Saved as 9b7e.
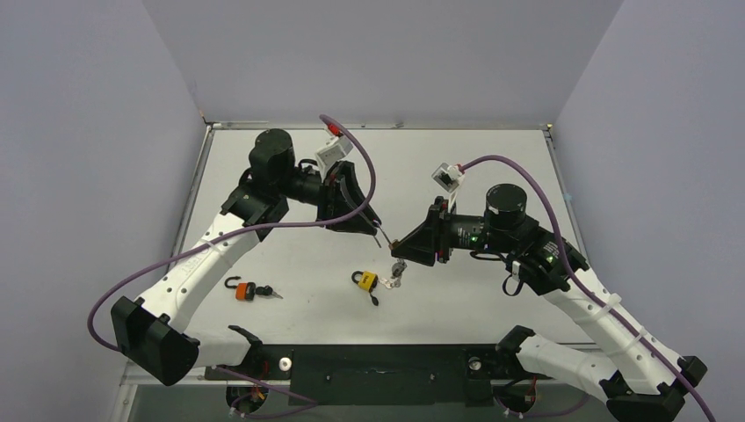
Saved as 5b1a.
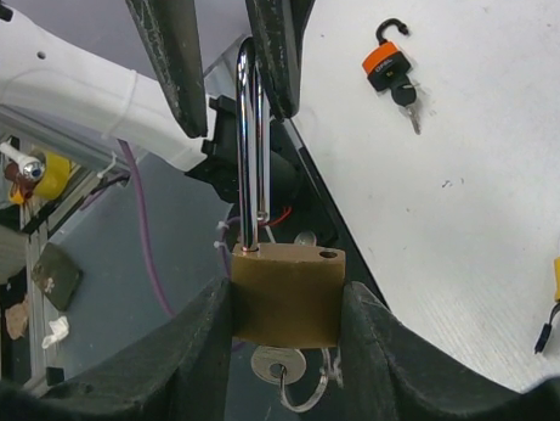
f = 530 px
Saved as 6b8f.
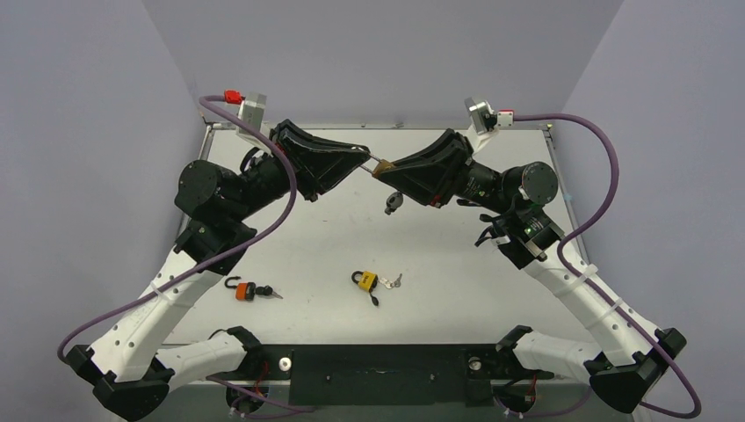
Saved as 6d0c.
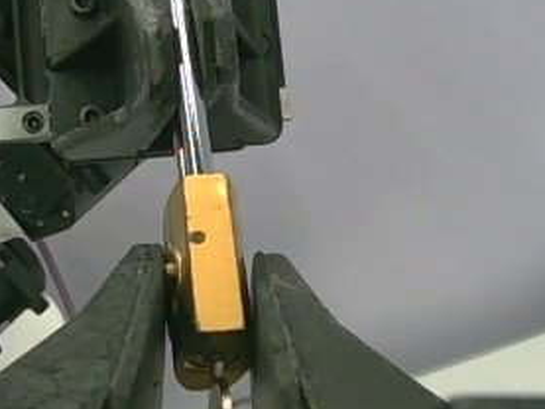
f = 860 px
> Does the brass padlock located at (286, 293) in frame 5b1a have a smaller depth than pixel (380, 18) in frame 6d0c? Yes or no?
yes
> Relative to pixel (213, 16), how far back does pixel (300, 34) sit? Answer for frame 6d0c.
22.9 inches
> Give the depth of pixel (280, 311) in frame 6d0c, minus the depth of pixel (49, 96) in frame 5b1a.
-12.9 inches
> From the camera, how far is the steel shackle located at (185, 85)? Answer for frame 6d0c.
5.6 inches
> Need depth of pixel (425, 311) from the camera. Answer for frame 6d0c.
34.5 inches
